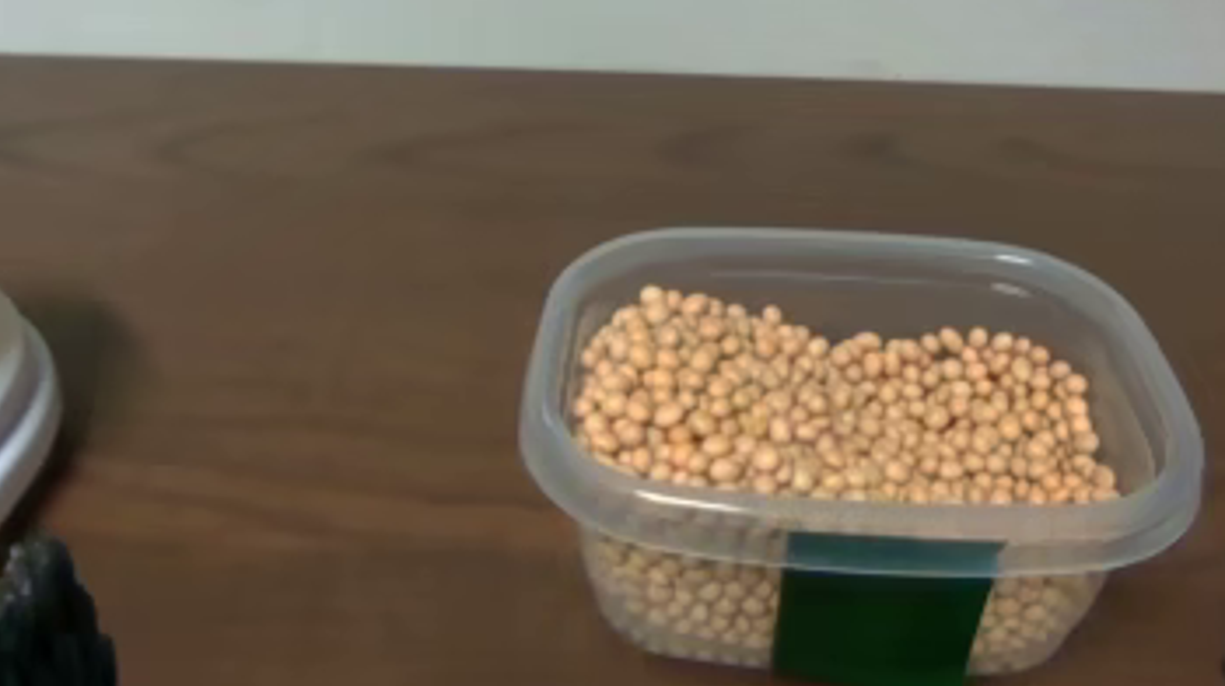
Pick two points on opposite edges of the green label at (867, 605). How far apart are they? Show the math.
True size ≈ 4.8 cm
Opposite edges: (783, 589), (975, 627)
Apparent size = √((975 - 783)² + (627 - 589)²) = 196 px
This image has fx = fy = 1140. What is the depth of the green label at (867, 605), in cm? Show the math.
Distance = focal length · true size / apparent size = 1140 · 4.8 / 196 = 27.9 cm
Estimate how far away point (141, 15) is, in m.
0.613
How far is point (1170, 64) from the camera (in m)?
0.614
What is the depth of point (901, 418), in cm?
30.6
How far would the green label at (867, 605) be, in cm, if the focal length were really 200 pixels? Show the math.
Distance = focal length · true size / apparent size = 200 · 4.8 / 196 = 4.9 cm
